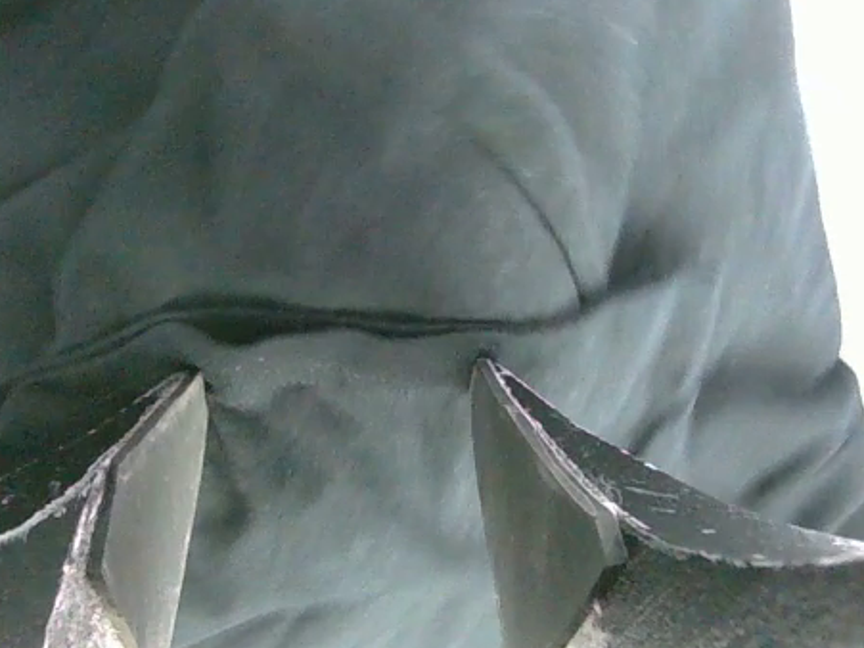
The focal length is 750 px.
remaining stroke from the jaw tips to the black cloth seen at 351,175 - 2.3 cm
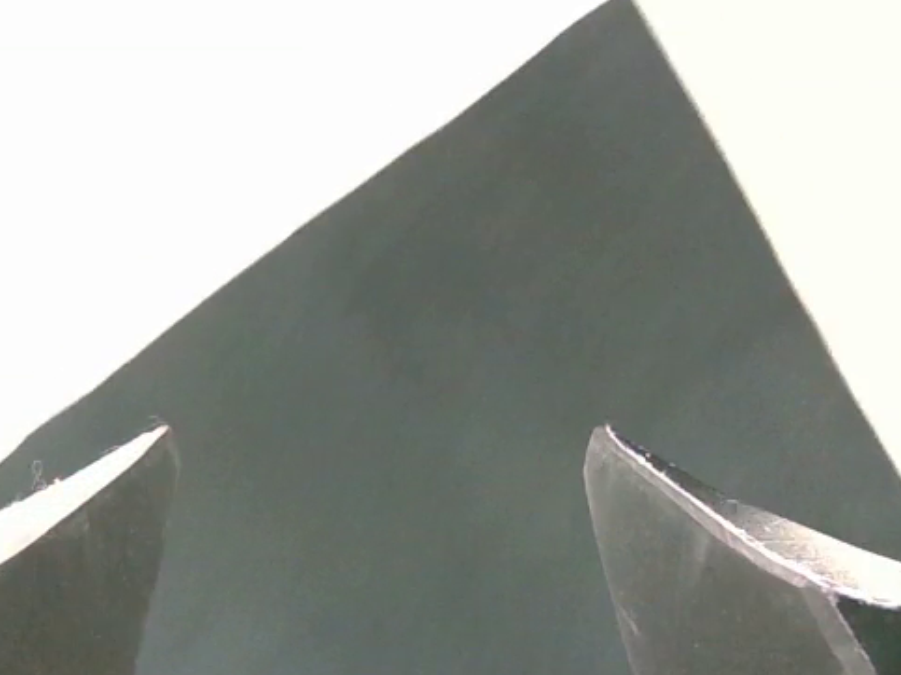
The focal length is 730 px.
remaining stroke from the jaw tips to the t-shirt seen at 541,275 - 6.8 cm
